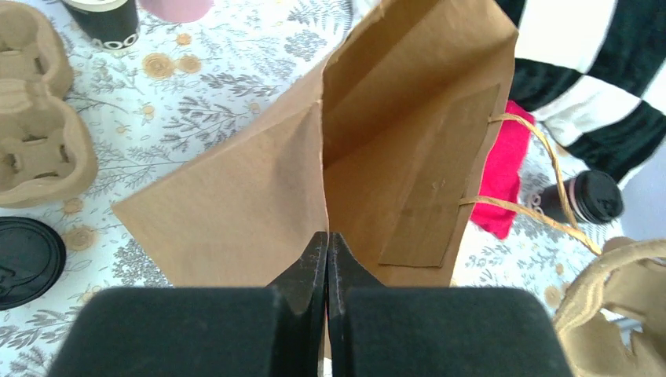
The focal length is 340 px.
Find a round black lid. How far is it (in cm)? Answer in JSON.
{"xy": [33, 251], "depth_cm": 35.1}
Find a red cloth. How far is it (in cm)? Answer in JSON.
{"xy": [500, 181], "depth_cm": 57.8}
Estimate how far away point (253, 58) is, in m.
0.506
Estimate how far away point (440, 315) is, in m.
0.032
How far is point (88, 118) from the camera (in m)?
0.415
